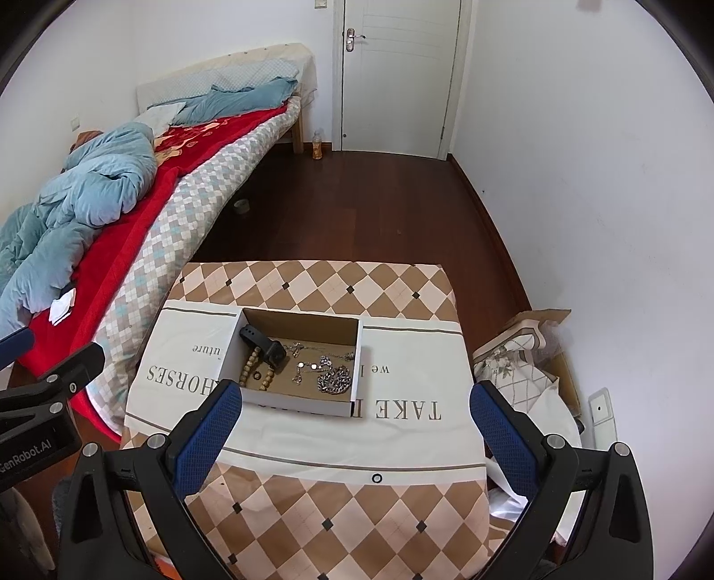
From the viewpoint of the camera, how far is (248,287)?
1.629ft

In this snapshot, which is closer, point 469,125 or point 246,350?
point 246,350

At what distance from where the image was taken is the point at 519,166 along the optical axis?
3.285 feet

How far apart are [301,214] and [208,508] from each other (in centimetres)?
137.2

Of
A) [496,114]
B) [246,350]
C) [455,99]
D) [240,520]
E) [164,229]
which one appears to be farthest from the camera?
[455,99]

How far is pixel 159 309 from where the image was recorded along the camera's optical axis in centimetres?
51.7

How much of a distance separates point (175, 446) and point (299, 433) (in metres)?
0.31

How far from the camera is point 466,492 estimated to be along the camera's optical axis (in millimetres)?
289

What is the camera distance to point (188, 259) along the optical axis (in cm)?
61.8

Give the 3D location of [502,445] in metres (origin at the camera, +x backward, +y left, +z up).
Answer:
(-0.078, -0.052, -0.050)

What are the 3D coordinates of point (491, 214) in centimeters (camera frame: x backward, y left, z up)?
(-134.1, -75.8, 49.2)

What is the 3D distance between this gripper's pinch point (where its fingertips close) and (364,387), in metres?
0.27

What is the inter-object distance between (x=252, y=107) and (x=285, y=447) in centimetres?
176.8

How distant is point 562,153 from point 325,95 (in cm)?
166.7

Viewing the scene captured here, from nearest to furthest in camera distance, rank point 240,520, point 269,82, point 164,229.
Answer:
point 240,520 → point 164,229 → point 269,82

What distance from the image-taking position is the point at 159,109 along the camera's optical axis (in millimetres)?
1330

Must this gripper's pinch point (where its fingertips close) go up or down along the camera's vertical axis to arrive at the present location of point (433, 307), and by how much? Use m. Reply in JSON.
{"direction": "up", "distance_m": 0.030}

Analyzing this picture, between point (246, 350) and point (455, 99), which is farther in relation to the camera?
point (455, 99)

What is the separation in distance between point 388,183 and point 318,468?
168.3 centimetres

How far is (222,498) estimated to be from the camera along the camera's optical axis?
27.0 cm

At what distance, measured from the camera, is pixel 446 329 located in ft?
1.49

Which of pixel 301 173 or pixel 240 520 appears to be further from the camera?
pixel 301 173

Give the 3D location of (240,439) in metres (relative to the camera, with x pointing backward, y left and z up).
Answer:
(-0.328, 0.160, -0.190)

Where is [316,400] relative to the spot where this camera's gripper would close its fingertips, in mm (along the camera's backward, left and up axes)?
(-179, 47, -78)

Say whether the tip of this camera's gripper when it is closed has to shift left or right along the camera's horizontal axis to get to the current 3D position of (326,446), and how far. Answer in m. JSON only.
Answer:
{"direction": "left", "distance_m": 0.039}

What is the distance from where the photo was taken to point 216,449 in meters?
0.08

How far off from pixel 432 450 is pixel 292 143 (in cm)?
226.4
